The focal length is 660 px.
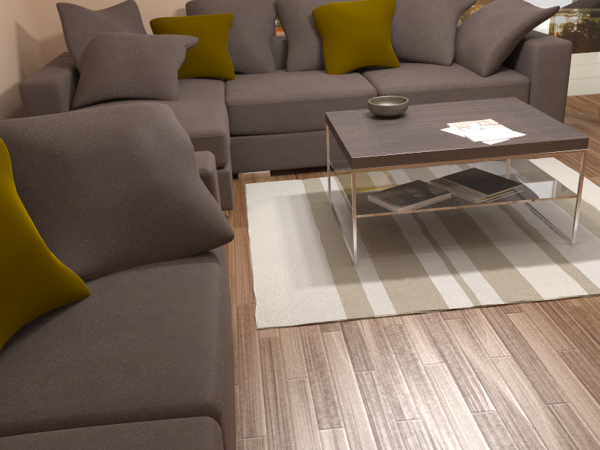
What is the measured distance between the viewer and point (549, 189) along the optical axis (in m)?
3.28

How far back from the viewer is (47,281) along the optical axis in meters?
1.72

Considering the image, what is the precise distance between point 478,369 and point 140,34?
316 cm

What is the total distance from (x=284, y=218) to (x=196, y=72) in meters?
1.61

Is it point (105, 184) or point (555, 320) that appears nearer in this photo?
point (105, 184)

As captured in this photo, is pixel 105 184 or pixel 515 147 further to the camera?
pixel 515 147

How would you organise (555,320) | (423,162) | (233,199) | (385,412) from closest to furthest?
(385,412) → (555,320) → (423,162) → (233,199)

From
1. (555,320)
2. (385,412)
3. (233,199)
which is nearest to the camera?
(385,412)

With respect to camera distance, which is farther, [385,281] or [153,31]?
[153,31]

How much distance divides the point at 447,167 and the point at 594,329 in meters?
1.30

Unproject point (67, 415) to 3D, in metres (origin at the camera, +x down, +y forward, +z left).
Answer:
(0.42, 1.45, 0.52)

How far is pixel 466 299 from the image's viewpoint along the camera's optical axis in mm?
2865

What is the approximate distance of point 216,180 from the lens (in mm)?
2454

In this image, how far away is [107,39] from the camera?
4.27 metres

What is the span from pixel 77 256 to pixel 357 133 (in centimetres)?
177

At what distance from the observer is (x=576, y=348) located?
98.8 inches

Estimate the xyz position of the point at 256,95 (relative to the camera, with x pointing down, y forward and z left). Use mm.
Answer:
(-844, 4275, 285)

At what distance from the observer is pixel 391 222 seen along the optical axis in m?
3.66

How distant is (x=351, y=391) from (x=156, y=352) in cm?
93

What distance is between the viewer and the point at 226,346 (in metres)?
1.80

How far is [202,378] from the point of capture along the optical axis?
5.11 ft

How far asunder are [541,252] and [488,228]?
348 mm

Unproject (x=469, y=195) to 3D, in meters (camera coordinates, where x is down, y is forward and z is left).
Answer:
(-0.14, 3.23, -0.83)
